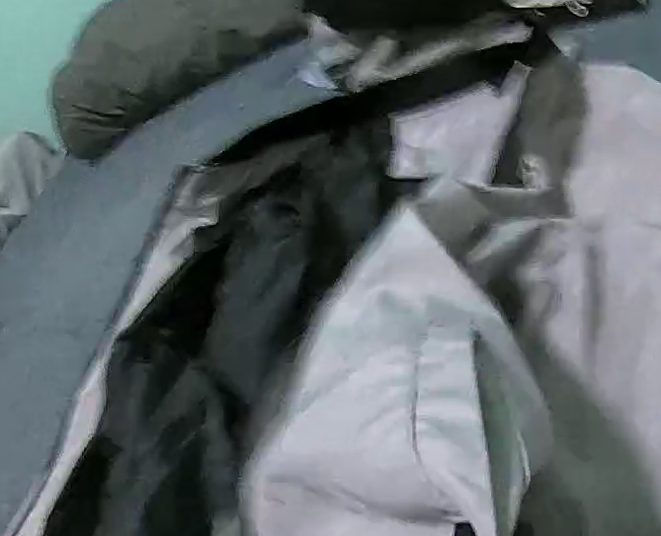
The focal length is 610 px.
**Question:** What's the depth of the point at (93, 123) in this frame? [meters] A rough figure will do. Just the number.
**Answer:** 1.13

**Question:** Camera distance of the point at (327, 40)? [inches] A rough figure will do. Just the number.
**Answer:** 28

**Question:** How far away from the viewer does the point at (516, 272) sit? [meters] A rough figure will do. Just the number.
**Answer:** 0.30

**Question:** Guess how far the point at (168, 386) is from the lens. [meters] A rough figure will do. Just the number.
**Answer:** 0.39

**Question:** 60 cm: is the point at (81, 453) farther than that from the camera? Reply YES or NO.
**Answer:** NO.

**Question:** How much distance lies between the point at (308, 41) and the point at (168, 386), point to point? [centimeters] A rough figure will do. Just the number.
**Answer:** 69

